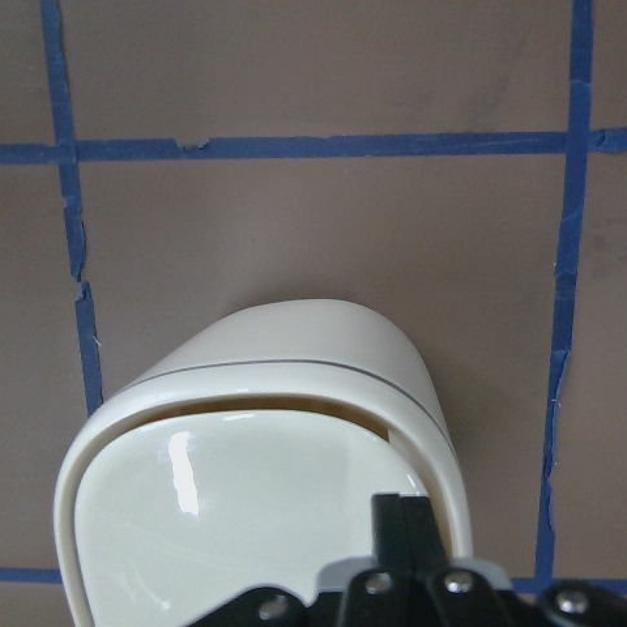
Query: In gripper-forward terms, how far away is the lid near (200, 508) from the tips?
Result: 21 mm
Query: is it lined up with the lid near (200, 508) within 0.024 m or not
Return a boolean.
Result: false
